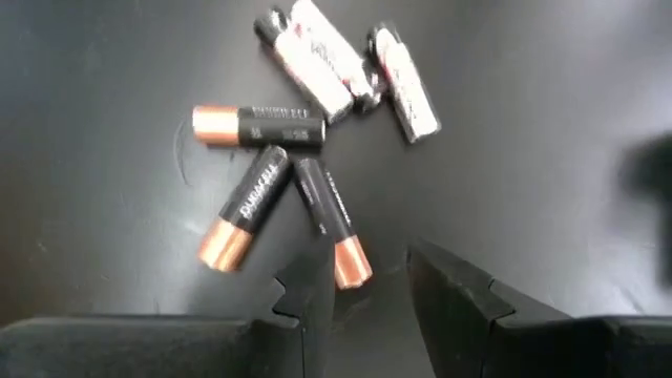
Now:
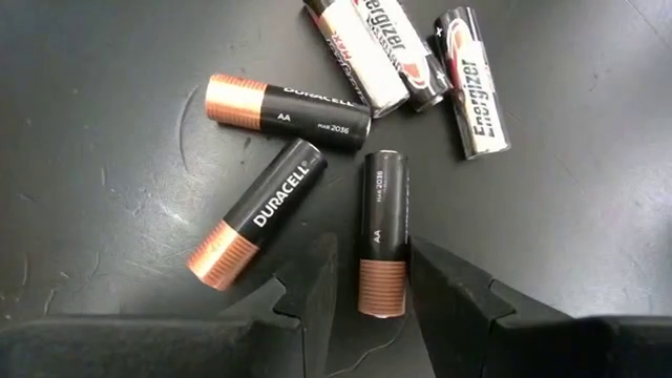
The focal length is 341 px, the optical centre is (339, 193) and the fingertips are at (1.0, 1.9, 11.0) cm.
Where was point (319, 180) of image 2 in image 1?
[291, 176]
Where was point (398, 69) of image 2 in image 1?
[342, 81]
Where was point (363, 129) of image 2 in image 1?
[319, 131]
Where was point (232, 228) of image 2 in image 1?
[227, 222]
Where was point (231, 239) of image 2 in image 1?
[228, 231]
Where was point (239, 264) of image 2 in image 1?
[238, 249]
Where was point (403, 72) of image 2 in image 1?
[346, 83]
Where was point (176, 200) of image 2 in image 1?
[182, 208]
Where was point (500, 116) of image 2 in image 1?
[430, 104]
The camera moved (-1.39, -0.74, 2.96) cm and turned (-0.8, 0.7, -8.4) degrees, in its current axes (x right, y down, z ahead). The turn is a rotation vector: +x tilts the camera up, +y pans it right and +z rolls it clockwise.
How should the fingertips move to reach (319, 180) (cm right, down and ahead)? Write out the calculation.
Same point in image 1: (291, 176)
Lens distortion: small
Corrected for the turn = (291, 176) rotated by (0.8, -0.7, 8.4) degrees = (290, 164)
Shift in x = 290 - 319 = -29 px
Pixels from centre = 290 - 339 = -49 px
Depth = (focal length × move right - pixels from centre × move ahead) / shift = (341 × (-1.39) - (-49) × 2.96) / (-29) = (-473.99 - (-145.04)) / (-29) = -328.95 / (-29) = 11.3 cm
Right of the camera = (x - centre x) × depth / focal length = (319 - 339) × 11.3 / 341 = -0.7 cm
Down from the camera = (y - centre y) × depth / focal length = (180 - 193) × 11.3 / 341 = -0.4 cm
Offset = (right, down, depth) - fingertips = (-0.7, -0.4, 11.3) - (1.0, 1.9, 11.0) = (-1.7, -2.3, 0.3) cm
Between the fingers? no
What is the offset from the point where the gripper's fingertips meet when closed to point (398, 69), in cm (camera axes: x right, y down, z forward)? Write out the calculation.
Same point in image 1: (342, 81)
Lens distortion: small
Corrected for the turn = (342, 81) rotated by (0.8, -0.7, 8.4) degrees = (355, 77)
Shift in x = 355 - 398 = -43 px
Pixels from centre = 355 - 339 = 16 px
Depth = (focal length × move right - pixels from centre × move ahead) / shift = (341 × (-1.39) - 16 × 2.96) / (-43) = (-473.99 - 47.36) / (-43) = -521.35 / (-43) = 12.1 cm
Right of the camera = (x - centre x) × depth / focal length = (398 - 339) × 12.1 / 341 = 2.1 cm
Down from the camera = (y - centre y) × depth / focal length = (69 - 193) × 12.1 / 341 = -4.4 cm
Offset = (right, down, depth) - fingertips = (2.1, -4.4, 12.1) - (1.0, 1.9, 11.0) = (1.1, -6.3, 1.1) cm
Between the fingers? no
